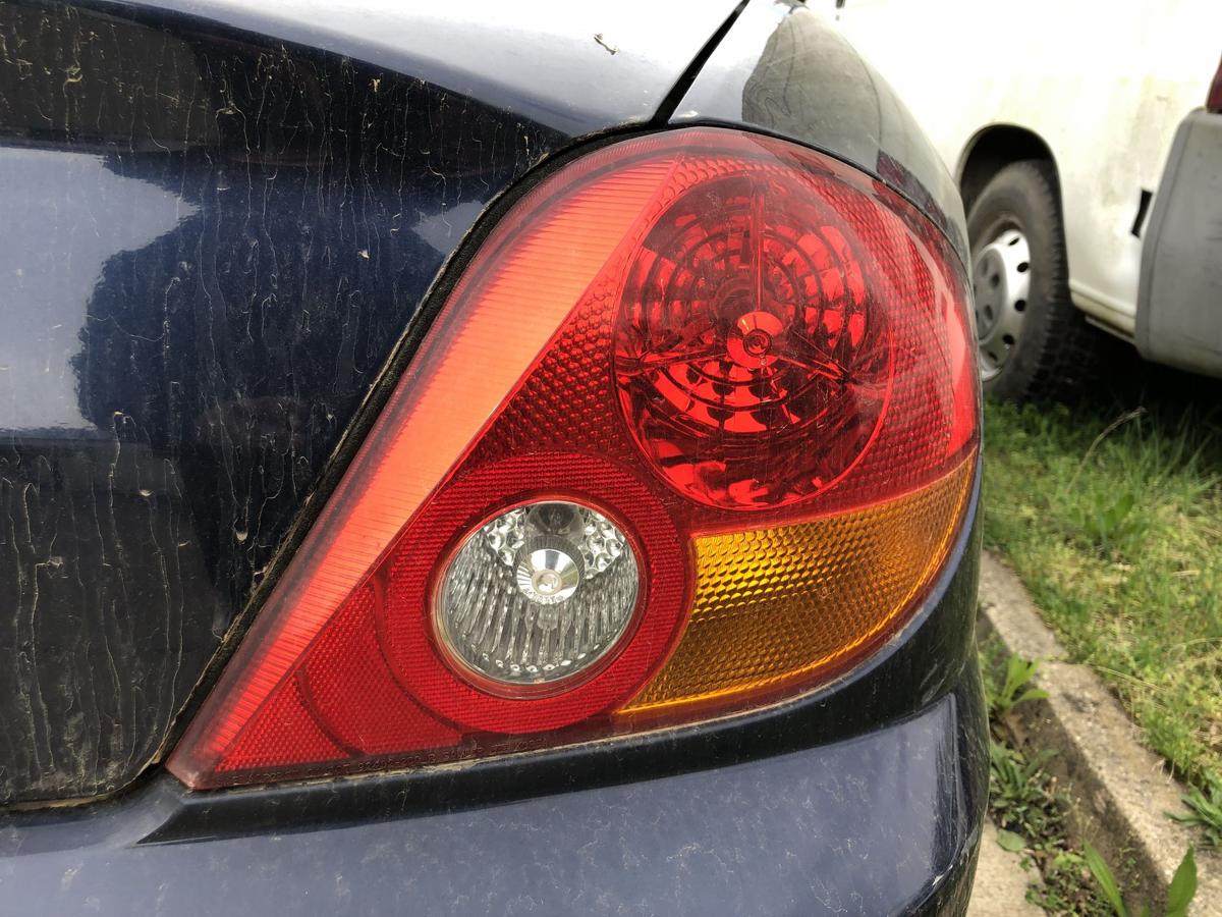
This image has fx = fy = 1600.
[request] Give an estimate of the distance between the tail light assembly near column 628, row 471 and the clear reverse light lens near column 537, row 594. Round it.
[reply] roughly 6 cm
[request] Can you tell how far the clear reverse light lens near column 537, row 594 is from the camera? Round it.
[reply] 67 cm or so.
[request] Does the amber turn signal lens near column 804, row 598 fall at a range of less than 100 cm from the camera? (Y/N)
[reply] Y
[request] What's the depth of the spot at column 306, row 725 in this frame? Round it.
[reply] The depth is 69 cm.
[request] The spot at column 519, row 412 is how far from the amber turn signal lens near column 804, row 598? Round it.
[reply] 16 cm or so.
